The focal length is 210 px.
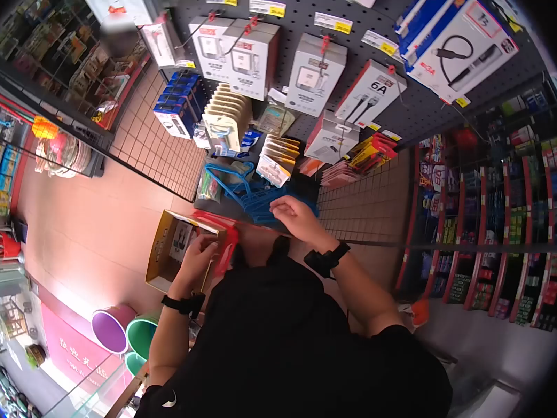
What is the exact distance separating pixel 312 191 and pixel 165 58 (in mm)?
1166

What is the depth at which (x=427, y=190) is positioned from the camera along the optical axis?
138.3 centimetres

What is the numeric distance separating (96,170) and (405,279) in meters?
2.58

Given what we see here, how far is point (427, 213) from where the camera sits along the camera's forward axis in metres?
1.34

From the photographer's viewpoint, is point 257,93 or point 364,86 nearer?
point 364,86

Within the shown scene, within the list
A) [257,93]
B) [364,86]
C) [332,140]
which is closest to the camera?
[364,86]

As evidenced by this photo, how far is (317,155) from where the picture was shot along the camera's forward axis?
2.169 ft

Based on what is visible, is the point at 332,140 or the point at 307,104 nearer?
the point at 307,104

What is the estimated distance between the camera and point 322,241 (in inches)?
16.84

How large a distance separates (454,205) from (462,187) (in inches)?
5.66

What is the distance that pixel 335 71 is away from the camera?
0.29m

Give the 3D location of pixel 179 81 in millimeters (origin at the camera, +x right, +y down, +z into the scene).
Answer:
(-270, -360, 475)

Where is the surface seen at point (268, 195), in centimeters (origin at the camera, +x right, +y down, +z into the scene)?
(-5.7, -7.8, 122.4)

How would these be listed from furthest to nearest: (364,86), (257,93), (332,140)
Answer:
(332,140) > (257,93) > (364,86)

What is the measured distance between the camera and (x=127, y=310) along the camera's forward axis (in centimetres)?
116.9

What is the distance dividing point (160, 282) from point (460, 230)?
1.73 metres

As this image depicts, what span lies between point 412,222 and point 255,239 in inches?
48.60

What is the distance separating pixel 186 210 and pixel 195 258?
996mm

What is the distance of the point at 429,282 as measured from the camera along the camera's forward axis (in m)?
1.12

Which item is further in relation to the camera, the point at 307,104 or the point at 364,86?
the point at 307,104

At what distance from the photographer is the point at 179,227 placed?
861 millimetres

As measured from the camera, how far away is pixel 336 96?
1.549 feet

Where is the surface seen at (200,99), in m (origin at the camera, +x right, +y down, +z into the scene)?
(-0.231, -0.336, 0.563)
